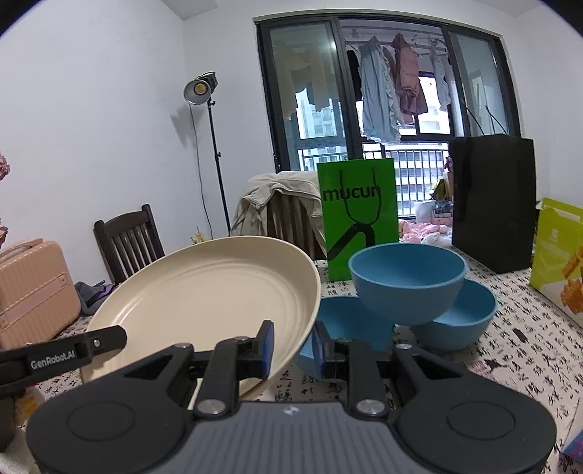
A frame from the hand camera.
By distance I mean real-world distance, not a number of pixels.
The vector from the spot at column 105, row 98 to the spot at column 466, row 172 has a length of 60.1 inches.
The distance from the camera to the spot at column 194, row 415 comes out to 2.1 inches.
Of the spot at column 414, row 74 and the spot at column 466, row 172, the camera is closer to the spot at column 466, row 172.
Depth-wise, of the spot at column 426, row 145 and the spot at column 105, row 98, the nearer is the spot at column 105, row 98.
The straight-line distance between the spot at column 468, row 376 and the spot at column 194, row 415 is 2.9 inches.
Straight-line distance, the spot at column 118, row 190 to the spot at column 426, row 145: 161.5 inches.
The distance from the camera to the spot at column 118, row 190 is 42.0 inches.
